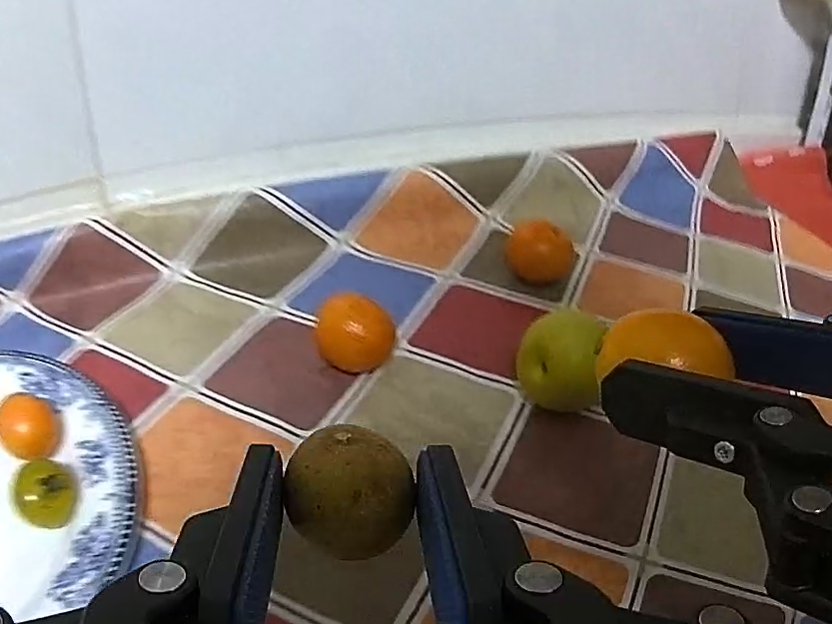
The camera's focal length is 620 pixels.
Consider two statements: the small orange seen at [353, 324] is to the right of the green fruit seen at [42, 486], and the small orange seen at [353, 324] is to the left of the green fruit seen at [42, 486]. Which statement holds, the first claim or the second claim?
the first claim
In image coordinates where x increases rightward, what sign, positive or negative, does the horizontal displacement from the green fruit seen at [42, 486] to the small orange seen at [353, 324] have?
positive
